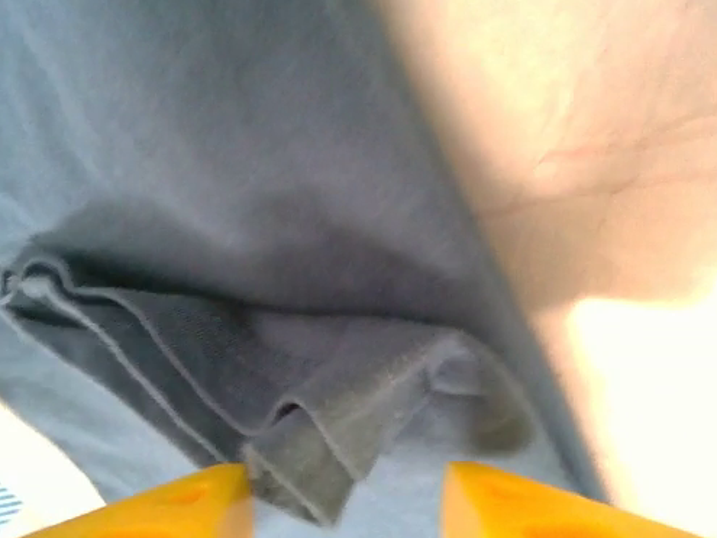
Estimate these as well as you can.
[request] please estimate depth for the spot at pixel (191, 274)
I need it in mm. No need to be exact. Just the number.
[reply] 122
[request] Camera-to-spot at pixel (157, 527) range? I need it in mm. No need to be exact. Just the number.
[reply] 69
[request] The spot at pixel (614, 437) — depth? I need it in mm. No need to be exact. Just the number.
[reply] 116
[request] What's the distance to the spot at pixel (593, 398) from the camera position? I need it in mm. No need to be exact. Just the number.
[reply] 111
[request] The spot at pixel (64, 83) — depth? I need it in mm. No need to be exact. Just the number.
[reply] 109
[request] In this picture, how far from the camera is the spot at pixel (180, 87)? I need it in mm. No need to be exact. Just the number.
[reply] 95
